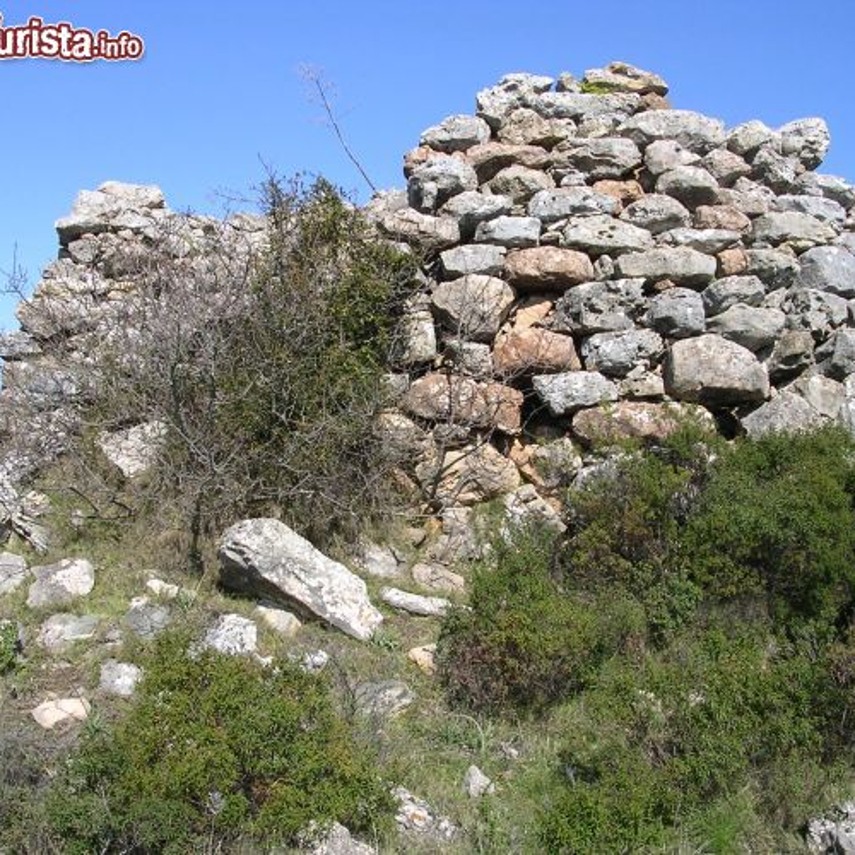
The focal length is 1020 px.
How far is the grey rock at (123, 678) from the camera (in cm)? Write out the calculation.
Edges: (99, 678), (141, 678)
True size ≈ 28.4 cm
Size in the image = 141 − 99 = 42 px
Distance from the camera = focal length × true size / size in the image = 1020 × 28.4 / 42 = 689.7 cm
